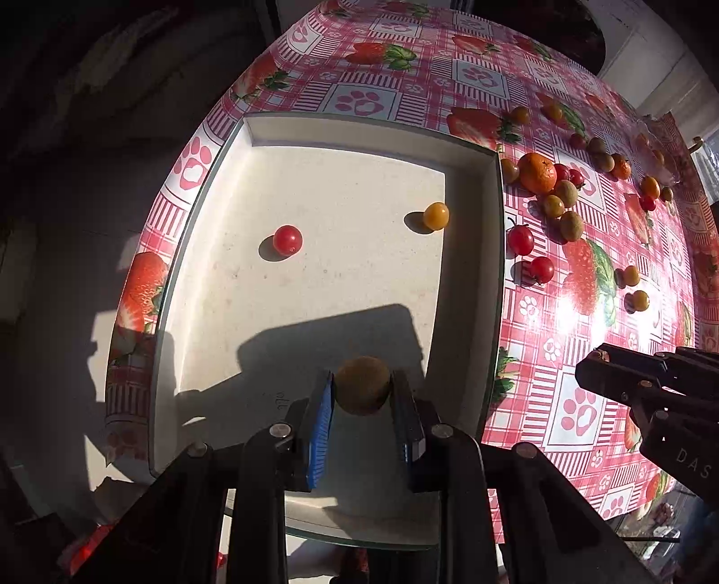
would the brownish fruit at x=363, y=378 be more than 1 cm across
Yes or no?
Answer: Yes.
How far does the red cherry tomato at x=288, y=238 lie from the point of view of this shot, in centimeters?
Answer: The depth is 17.6 cm.
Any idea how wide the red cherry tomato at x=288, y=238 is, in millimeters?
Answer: About 20 mm.
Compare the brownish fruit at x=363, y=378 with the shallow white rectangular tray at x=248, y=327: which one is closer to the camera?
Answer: I'd say the brownish fruit.
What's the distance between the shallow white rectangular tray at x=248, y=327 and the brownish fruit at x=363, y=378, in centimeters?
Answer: Somewhere around 10.8 cm.
